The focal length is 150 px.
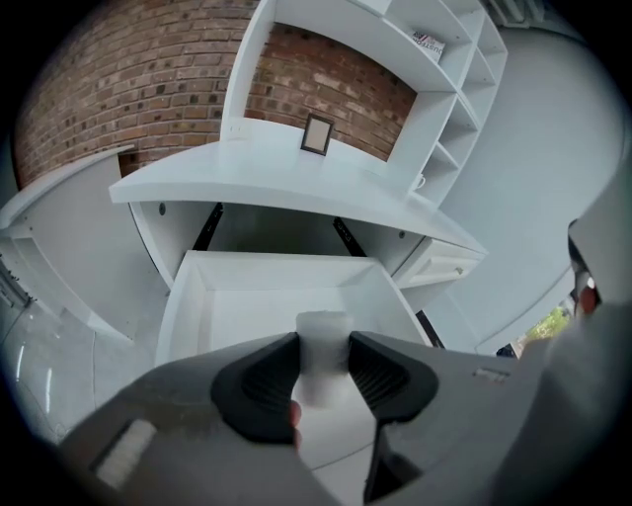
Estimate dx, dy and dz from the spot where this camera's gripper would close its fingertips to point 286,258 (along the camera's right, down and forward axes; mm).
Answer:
(-54, -46, 103)

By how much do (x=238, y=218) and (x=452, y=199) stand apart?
47.42 inches

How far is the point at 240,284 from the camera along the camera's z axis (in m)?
0.217

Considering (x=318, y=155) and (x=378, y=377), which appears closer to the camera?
(x=378, y=377)

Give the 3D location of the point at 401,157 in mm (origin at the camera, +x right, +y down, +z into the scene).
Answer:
(386, -449, 574)

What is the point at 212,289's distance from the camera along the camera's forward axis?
8.17 inches

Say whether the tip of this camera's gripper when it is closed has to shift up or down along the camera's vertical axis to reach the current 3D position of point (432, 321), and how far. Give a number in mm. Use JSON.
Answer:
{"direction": "down", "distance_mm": 425}

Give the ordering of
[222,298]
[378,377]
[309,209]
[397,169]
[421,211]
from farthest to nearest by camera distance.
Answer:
[397,169]
[421,211]
[222,298]
[309,209]
[378,377]

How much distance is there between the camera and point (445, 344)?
721mm

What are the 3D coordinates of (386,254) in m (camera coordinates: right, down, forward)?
(0.144, 0.002, 0.300)

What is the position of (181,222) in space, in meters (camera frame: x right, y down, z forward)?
(-0.195, -0.043, 0.165)

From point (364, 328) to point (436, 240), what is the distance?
201 mm

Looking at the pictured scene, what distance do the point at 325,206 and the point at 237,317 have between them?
19.8cm

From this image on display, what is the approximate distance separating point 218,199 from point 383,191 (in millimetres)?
303

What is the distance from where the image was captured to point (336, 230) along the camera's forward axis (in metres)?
0.509

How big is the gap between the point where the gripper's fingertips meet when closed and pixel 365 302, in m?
0.208

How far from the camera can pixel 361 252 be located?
1.220ft

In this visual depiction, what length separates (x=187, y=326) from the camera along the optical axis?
12.8cm

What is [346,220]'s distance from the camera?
0.431 m

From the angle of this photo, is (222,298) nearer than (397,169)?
Yes

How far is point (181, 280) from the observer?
0.136 metres

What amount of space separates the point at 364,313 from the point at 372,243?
0.526 feet

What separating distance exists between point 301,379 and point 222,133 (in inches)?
20.00

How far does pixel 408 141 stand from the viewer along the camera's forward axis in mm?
529

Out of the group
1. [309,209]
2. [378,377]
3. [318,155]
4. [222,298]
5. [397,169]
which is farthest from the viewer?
[397,169]

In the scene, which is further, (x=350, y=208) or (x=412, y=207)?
(x=412, y=207)

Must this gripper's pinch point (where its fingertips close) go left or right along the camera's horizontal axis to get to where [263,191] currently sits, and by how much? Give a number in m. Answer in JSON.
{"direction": "left", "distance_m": 0.048}
